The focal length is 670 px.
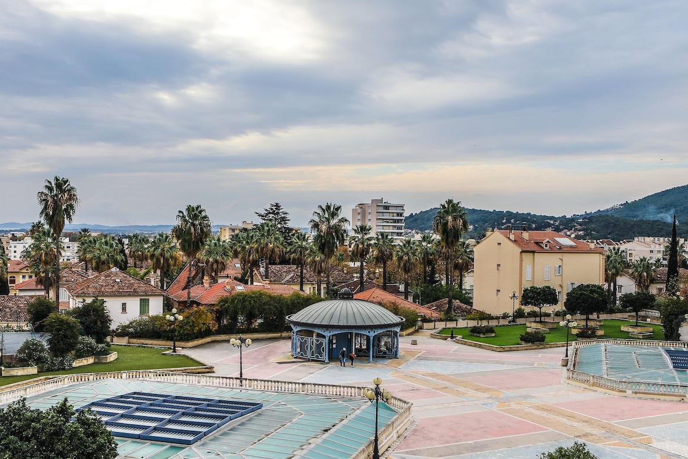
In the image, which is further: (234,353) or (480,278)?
(480,278)

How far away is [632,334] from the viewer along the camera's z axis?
62647mm

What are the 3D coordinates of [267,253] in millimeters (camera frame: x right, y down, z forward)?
(-8474, 2748, 74532)

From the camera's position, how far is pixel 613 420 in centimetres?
3206

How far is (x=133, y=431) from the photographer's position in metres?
25.2

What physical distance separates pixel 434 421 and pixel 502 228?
49.5 metres

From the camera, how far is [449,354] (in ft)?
169

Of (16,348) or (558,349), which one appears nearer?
(16,348)

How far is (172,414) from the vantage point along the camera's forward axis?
27236 millimetres

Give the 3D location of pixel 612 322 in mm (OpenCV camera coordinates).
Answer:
(28684, 9974, 72227)

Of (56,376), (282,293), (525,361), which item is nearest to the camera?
(56,376)

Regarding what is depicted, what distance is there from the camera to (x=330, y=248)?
221 feet

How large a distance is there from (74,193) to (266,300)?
18.6 meters

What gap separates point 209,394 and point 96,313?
23.0m

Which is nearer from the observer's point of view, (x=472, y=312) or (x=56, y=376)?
(x=56, y=376)

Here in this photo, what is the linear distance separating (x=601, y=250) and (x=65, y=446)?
72723 millimetres

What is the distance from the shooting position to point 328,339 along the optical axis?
47.7m

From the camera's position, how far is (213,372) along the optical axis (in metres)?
43.5

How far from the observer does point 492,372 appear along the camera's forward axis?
44.6 m

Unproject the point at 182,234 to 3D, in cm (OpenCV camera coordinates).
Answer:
(-1581, 53, 6560)

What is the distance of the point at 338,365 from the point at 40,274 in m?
47.5

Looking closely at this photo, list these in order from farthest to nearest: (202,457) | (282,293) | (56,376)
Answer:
(282,293) > (56,376) > (202,457)

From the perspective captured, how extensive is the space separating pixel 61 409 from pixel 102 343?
1441 inches
